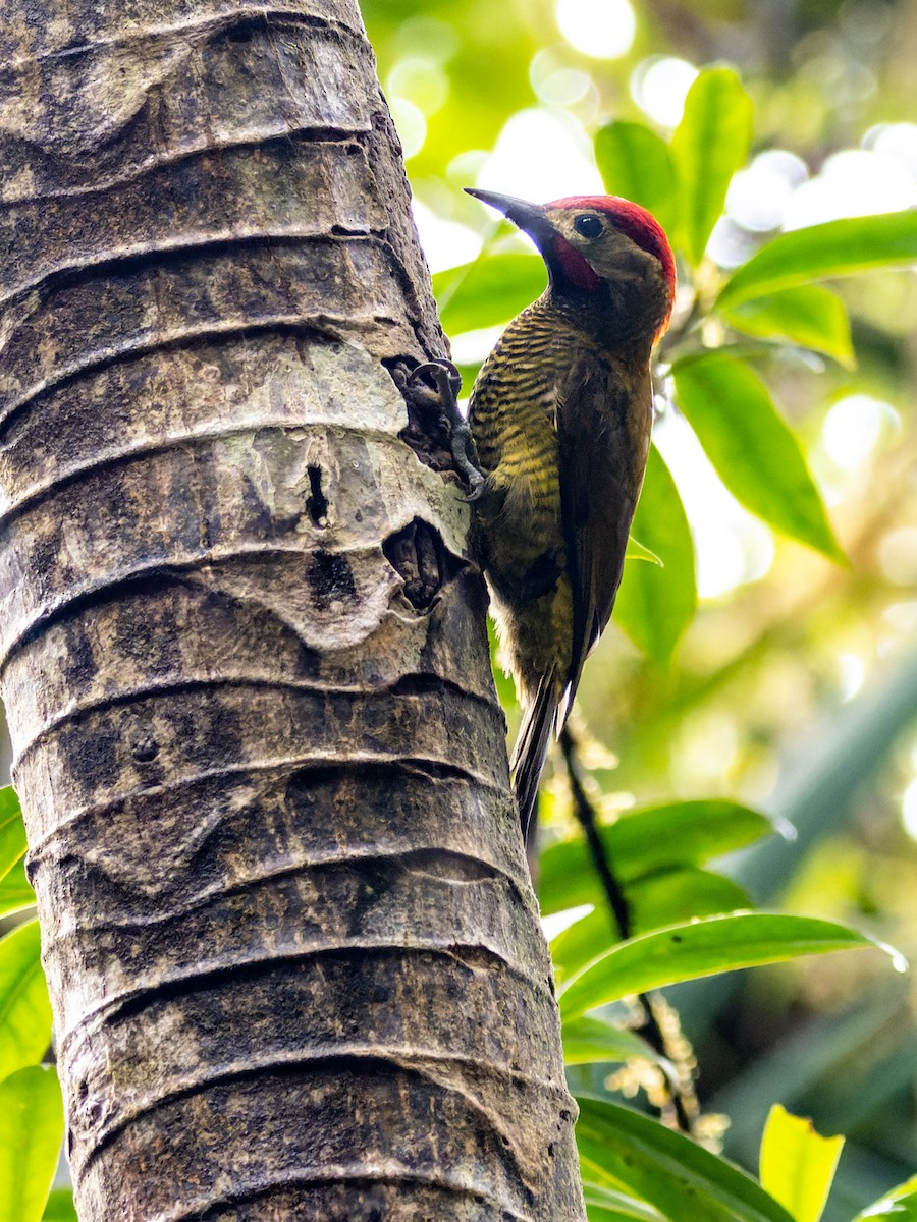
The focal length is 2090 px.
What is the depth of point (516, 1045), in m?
0.403
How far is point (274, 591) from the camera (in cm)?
41.3
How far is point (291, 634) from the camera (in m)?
0.411
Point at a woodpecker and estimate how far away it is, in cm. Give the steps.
Position in the image: (563, 447)
Opposite edges: (525, 833), (598, 198)
Apparent span = sqrt((598 - 525)^2 + (833 - 198)^2) = 639 px
Physical span: about 19.5 cm
Distance = focal length * physical span / apparent span = 2090 * 19.5 / 639 = 63.8 cm
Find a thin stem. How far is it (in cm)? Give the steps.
Position in the image: (623, 924)
Opposite edges: (560, 733), (689, 1132)
Apparent span = sqrt((689 - 560)^2 + (1132 - 733)^2) = 419 px
Physical span: about 11.4 cm
Distance = focal length * physical span / apparent span = 2090 * 11.4 / 419 = 56.9 cm
